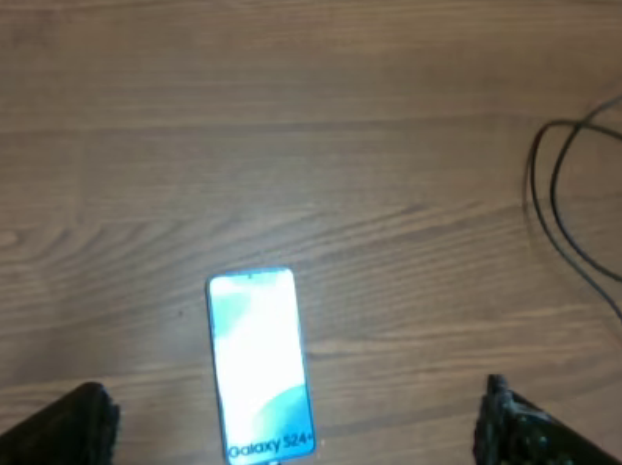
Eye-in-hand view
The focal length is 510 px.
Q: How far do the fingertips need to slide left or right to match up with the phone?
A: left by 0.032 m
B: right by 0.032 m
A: A: left by 0.032 m
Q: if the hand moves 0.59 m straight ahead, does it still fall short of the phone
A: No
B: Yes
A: A: No
